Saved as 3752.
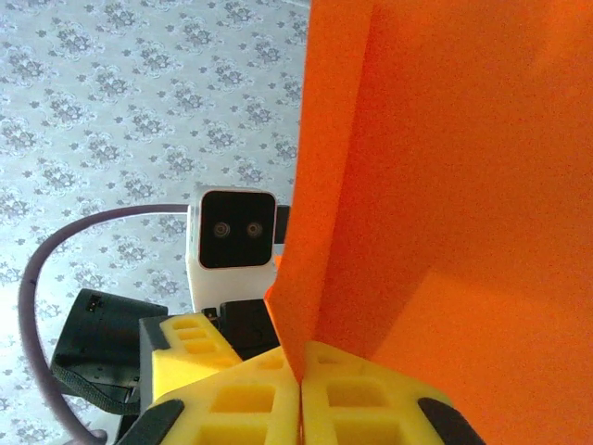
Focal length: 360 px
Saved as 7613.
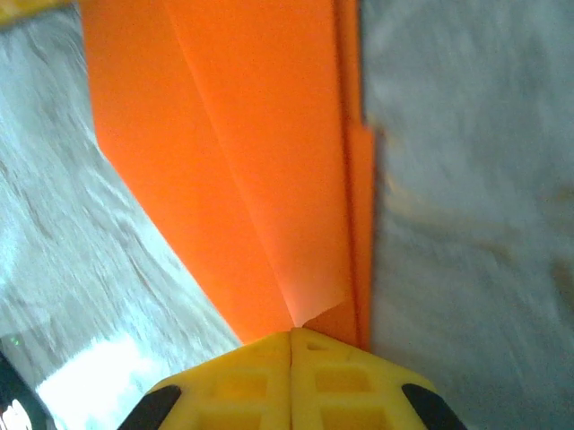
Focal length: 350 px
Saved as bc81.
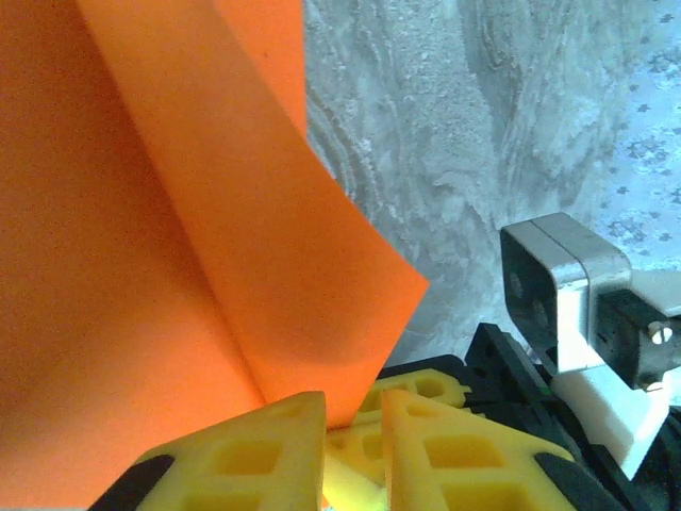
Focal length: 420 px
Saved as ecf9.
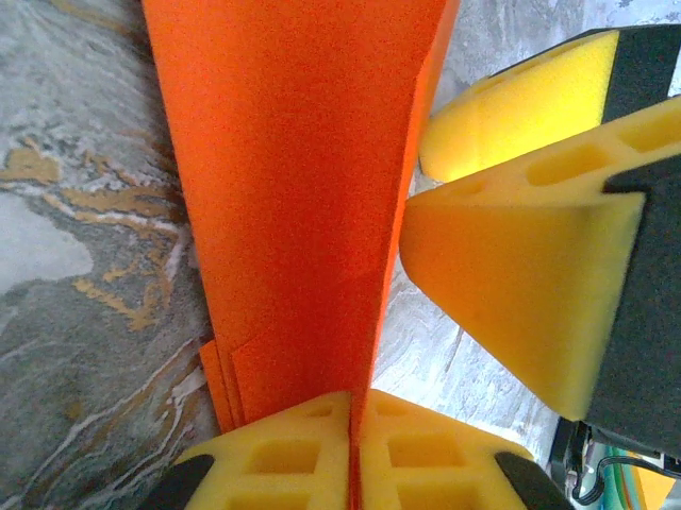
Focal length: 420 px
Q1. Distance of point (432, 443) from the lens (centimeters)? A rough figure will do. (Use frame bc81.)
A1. About 7 centimeters.

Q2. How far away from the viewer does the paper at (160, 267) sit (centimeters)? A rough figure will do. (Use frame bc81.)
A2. About 10 centimeters.

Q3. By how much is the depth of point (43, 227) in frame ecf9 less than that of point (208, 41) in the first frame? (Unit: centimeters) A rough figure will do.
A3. 59 centimeters.

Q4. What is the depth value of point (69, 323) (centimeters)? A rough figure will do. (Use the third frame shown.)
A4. About 9 centimeters.

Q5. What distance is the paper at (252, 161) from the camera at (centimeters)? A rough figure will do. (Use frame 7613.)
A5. About 8 centimeters.

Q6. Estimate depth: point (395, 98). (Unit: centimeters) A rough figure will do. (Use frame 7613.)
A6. About 7 centimeters.

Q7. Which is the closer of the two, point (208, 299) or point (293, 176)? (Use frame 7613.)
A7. Point (293, 176).

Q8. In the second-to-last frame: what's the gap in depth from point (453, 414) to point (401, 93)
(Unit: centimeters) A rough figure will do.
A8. About 8 centimeters.

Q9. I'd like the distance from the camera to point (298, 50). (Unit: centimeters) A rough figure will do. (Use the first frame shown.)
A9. About 68 centimeters.

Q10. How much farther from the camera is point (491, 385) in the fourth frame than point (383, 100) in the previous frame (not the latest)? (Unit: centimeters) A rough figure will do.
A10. 5 centimeters.

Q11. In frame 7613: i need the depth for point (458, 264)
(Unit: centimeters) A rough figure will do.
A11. About 7 centimeters.

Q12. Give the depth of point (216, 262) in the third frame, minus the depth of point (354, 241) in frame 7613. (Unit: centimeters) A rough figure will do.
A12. 3 centimeters.

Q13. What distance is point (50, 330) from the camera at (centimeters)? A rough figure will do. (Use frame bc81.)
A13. About 9 centimeters.

